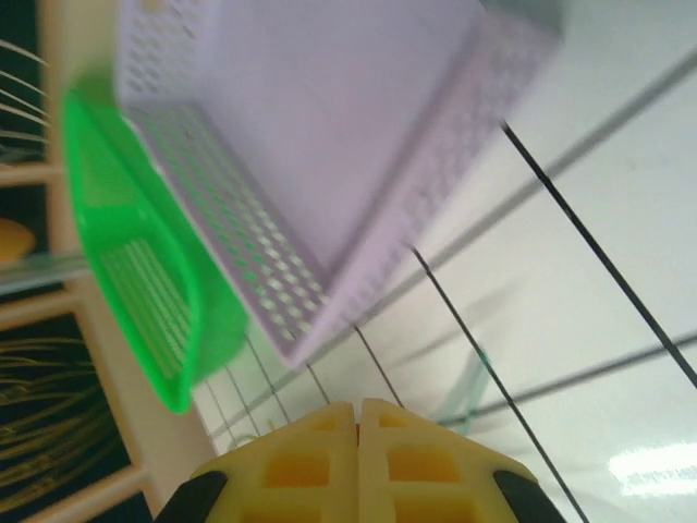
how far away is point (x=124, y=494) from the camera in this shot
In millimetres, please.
About 707 mm.

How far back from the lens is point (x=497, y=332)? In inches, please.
About 10.6 in.

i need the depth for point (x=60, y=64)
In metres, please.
About 0.498 m.

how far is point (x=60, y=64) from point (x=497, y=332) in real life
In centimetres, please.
About 56.1 cm.

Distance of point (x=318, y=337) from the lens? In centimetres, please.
About 27.0 cm.

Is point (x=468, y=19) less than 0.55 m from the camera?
Yes.

